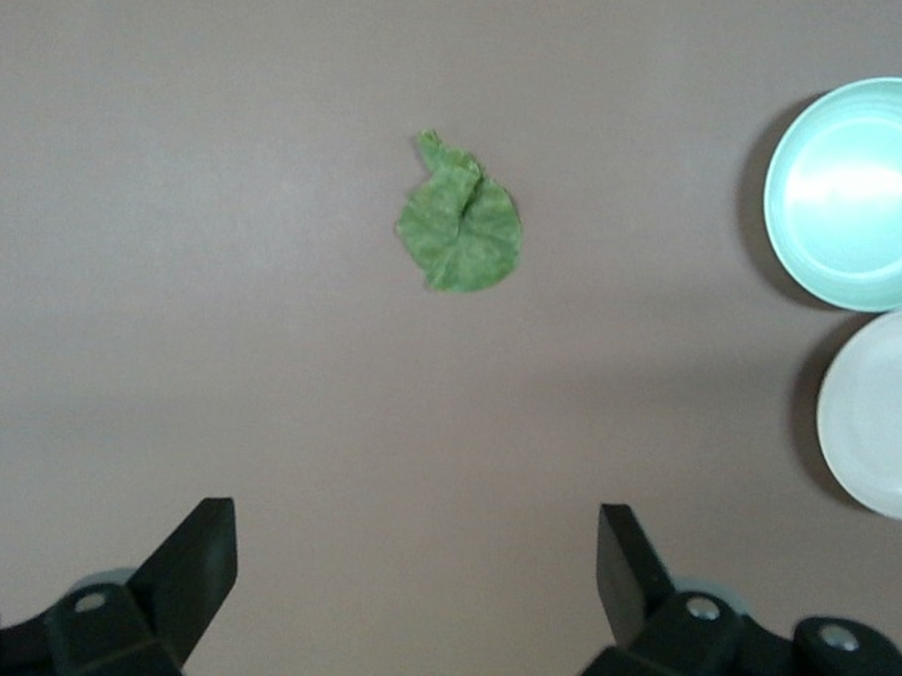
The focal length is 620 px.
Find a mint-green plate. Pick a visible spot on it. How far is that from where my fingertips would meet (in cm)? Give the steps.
Where the fingertips would meet: at (418, 534), depth: about 16.4 cm
Mint-green plate: at (863, 178), depth: about 54.5 cm
Ahead = object depth - fingertip depth = 54.5 - 16.4 = 38.1 cm
Right of the fingertips: about 37.3 cm
Down from the fingertips: about -17.1 cm
Distance = sqrt(ahead^2 + right^2 + down^2) = sqrt(38.1^2 + 37.3^2 + (-17.1)^2) = 56.0 cm
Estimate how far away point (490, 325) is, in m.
0.569
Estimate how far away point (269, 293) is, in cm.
56.9
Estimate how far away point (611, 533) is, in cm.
13.5
